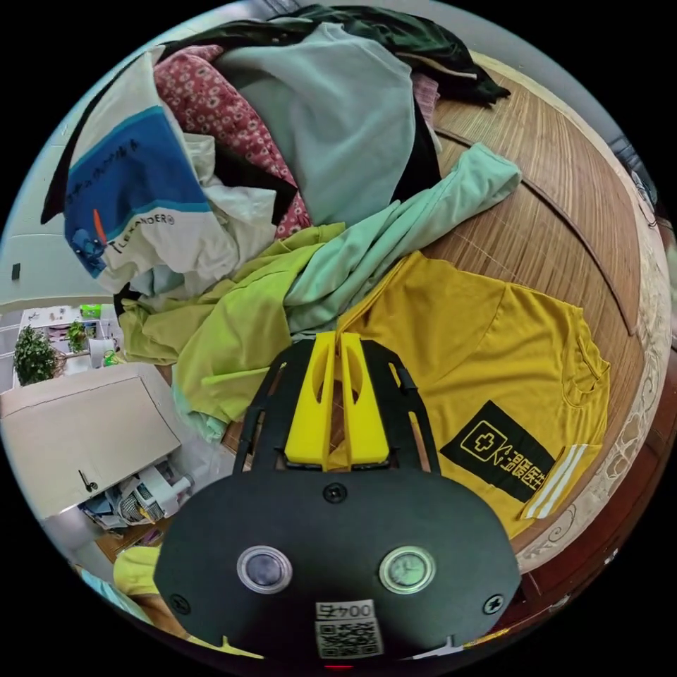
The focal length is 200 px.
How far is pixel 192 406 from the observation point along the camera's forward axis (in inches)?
12.14

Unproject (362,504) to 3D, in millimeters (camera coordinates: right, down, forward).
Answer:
(6, 43, 42)

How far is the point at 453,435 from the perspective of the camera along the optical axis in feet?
0.839

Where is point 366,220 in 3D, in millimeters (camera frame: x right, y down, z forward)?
(32, -146, 207)

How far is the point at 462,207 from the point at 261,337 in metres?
0.303

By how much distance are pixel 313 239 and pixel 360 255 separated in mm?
72

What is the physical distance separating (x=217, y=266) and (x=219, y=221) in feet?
0.230

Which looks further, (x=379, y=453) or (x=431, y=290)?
(x=431, y=290)

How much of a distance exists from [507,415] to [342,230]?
37.6 centimetres

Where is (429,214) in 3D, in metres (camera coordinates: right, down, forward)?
(0.106, -0.153, 0.189)

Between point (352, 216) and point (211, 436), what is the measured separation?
459mm

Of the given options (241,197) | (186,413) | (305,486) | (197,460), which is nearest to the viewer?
(305,486)

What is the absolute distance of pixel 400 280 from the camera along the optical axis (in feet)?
0.794

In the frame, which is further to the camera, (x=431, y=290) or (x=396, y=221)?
(x=431, y=290)

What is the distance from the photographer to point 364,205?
0.721 feet

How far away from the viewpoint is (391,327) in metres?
0.258

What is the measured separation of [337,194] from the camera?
20.6 centimetres

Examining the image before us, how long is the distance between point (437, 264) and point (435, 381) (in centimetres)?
16.3

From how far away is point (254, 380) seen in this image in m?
0.254

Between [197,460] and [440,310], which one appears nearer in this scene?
[440,310]

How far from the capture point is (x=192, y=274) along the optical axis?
284 mm

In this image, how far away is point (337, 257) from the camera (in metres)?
0.202

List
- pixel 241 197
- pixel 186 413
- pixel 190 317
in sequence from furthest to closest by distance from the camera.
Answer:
pixel 186 413 > pixel 190 317 > pixel 241 197
